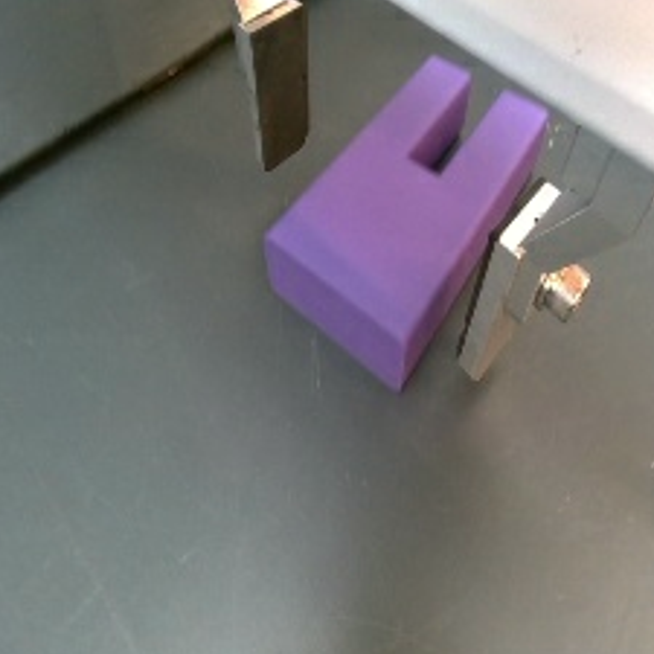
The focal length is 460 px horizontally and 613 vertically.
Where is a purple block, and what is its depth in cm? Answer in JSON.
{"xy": [382, 245], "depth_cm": 13.8}
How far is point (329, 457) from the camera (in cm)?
12.8
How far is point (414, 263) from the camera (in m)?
0.13
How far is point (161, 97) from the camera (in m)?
0.21
